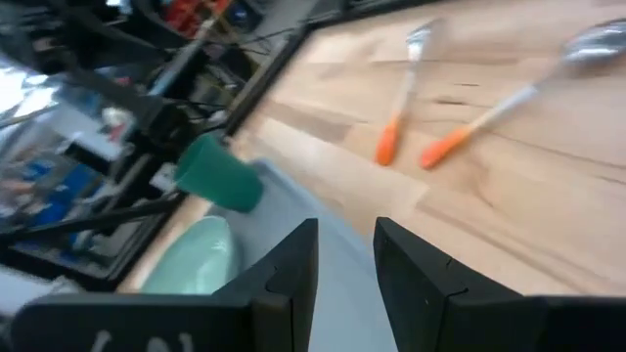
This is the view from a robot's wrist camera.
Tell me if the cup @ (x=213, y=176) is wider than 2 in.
yes
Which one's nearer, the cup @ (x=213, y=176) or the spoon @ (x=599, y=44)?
the spoon
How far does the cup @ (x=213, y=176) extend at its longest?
4.9 in
